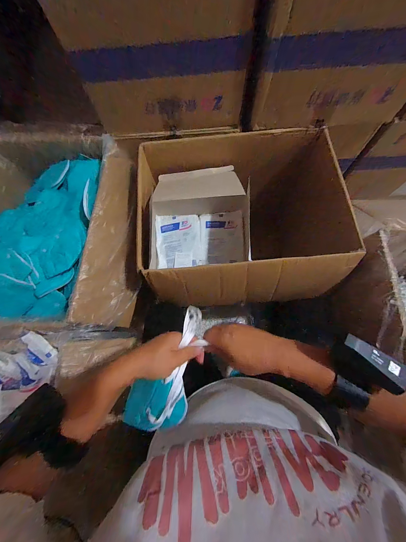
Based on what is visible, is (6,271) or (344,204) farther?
(344,204)

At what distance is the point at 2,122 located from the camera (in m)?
0.697

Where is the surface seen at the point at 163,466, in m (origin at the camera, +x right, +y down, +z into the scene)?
(-0.042, 0.209, 0.224)

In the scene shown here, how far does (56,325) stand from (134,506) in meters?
0.405

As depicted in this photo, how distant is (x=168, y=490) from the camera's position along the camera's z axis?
0.655ft

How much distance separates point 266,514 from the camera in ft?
0.586

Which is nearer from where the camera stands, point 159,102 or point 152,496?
point 152,496

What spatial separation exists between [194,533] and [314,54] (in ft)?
2.738

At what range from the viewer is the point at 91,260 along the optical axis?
20.84 inches

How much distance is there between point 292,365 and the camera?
26.7 cm

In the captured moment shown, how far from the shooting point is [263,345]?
0.285 meters

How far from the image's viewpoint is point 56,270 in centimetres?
52.7

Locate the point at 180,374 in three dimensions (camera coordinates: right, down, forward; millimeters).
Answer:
(-34, 155, 313)

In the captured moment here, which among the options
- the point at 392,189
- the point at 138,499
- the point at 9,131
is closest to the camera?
the point at 138,499

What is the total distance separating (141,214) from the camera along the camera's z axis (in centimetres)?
56.3

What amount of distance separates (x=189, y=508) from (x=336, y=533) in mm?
118

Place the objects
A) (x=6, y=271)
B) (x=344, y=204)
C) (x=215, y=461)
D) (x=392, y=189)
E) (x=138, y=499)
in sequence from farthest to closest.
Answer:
1. (x=392, y=189)
2. (x=344, y=204)
3. (x=6, y=271)
4. (x=215, y=461)
5. (x=138, y=499)

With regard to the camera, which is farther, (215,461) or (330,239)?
(330,239)

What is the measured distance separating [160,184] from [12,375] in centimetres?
61.6

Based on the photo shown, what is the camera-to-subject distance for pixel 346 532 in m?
0.156

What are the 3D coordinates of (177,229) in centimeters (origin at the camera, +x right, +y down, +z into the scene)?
(-7.8, -12.5, 63.4)

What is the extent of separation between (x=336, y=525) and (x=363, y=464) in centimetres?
5.8
